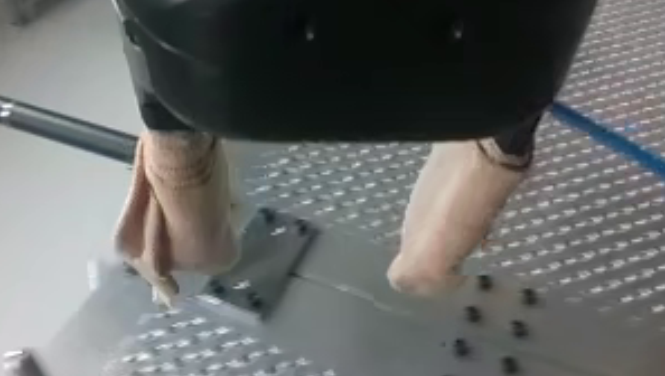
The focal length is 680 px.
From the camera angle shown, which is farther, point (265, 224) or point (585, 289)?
point (265, 224)

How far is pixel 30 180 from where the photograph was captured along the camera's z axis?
1616 millimetres

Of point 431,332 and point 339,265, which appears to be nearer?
point 431,332

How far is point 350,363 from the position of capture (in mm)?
439

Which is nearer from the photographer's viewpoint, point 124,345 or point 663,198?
point 124,345

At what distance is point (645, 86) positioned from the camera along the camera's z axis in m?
0.663

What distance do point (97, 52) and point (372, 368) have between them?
1.792 m

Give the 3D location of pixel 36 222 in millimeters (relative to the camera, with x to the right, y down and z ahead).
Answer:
(-675, 79, 1512)

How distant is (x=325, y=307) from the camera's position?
472mm

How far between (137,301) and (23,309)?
1002 millimetres

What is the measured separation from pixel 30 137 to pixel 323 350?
153.3cm

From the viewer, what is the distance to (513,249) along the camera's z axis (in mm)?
512

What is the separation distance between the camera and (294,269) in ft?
1.633

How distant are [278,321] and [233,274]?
0.051 meters

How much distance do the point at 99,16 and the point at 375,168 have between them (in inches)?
72.09

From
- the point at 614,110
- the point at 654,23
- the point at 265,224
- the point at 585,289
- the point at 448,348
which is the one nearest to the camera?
the point at 448,348

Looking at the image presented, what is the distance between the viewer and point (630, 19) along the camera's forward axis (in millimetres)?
755

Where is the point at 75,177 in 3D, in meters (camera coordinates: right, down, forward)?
(-0.627, -0.025, 1.620)

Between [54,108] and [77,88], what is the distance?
0.102 meters

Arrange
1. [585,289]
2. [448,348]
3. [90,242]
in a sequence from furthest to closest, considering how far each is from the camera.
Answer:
[90,242]
[585,289]
[448,348]

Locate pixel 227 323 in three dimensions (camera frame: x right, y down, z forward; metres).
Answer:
(-0.073, 0.094, 0.463)

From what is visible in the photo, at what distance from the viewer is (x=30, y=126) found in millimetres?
693

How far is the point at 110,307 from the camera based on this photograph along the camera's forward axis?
47.4cm
